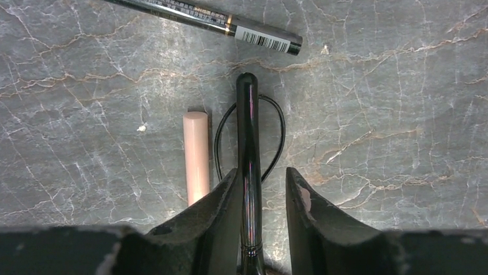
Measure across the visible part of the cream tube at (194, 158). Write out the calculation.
Real size ≈ 1.2 cm
Opposite edges: (185, 158), (208, 158)
Apparent size = 208 - 185 = 23 px
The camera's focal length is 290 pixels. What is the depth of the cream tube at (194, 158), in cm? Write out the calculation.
Distance = focal length × real size / apparent size = 290 × 1.2 / 23 = 15.1 cm
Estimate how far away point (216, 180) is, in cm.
17.3
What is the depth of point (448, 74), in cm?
15.8
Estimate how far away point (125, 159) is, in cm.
16.2
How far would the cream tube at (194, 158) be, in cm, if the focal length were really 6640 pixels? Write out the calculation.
Distance = focal length × real size / apparent size = 6640 × 1.2 / 23 = 346.4 cm
